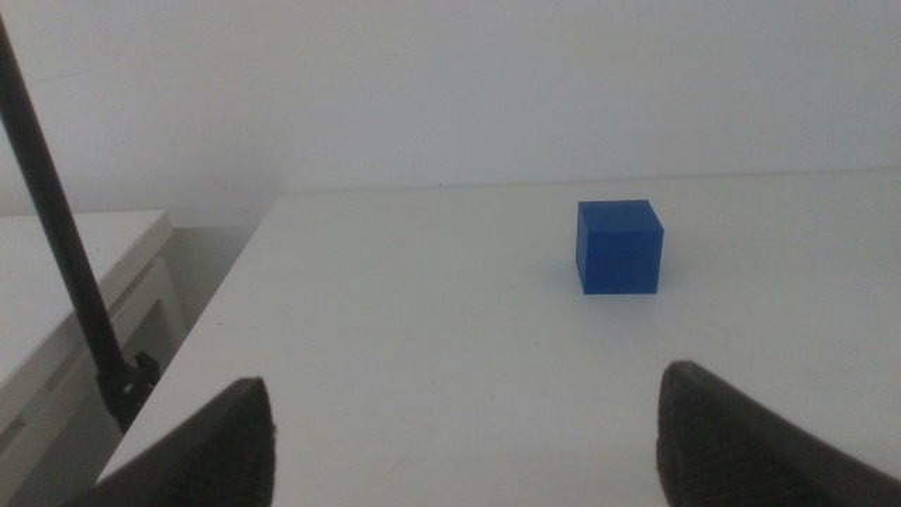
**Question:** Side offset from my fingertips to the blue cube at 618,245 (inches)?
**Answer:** 4.5 in to the right

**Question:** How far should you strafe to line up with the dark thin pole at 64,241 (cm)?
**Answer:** 25.6 cm to the left

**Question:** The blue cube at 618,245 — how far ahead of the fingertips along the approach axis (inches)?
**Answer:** 12.4 in

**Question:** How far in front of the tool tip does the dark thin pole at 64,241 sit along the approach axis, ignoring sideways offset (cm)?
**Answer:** 29.4 cm

